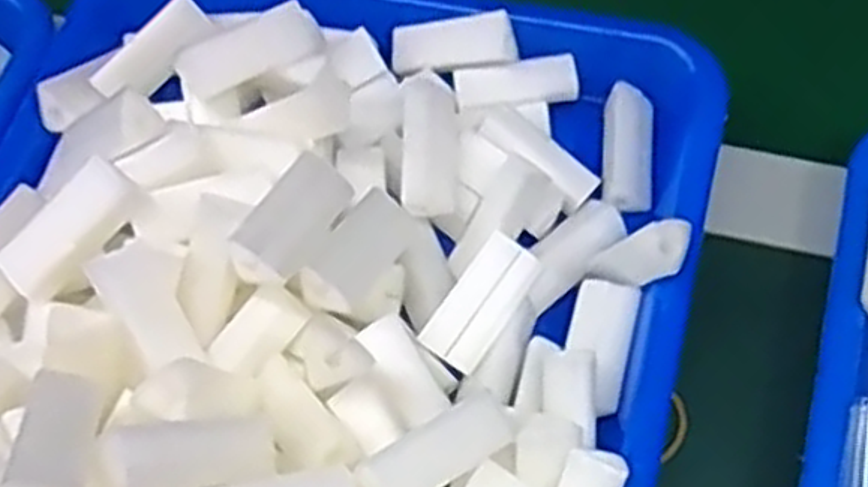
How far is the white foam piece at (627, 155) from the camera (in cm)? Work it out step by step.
Edge pixels: (628, 83), (625, 212)
Real size ~ 4.7 cm
Size in the image = sqrt((628 - 625)**2 + (212 - 83)**2) = 129 px
Focal length ~ 1040 px
Depth = focal length * real size / size in the image = 1040 * 4.7 / 129 = 37.9 cm
